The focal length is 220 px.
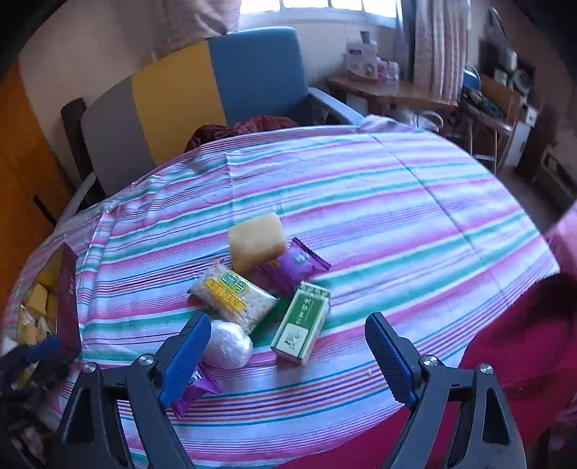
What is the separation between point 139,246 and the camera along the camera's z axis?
0.320m

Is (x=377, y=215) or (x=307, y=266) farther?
(x=377, y=215)

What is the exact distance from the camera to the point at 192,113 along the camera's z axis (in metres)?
0.744

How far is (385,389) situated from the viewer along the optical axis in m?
0.162

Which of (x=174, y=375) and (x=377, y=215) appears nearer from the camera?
(x=174, y=375)

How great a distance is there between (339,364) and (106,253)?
424mm

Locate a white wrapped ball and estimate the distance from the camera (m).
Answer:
(227,345), 0.173 m

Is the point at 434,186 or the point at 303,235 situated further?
the point at 434,186

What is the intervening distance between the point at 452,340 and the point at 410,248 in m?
0.130

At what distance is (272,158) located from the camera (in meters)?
0.418

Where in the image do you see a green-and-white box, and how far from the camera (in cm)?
(302, 328), 18.2 cm

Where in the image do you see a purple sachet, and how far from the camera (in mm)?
[294, 265], 228 mm

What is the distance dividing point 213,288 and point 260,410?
0.447 feet

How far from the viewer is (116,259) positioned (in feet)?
1.012

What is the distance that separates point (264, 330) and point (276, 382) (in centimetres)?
5.6

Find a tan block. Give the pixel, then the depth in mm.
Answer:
(257, 241), 248 mm

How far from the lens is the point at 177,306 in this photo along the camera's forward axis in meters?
0.246

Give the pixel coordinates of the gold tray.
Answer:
(69, 289)

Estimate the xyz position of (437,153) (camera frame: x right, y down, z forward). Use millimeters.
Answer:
(354, -233, 395)

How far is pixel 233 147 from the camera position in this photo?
0.460m

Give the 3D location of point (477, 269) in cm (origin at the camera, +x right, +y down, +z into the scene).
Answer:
(25.7, 2.3, 21.8)

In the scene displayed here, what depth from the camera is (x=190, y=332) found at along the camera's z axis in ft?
0.304
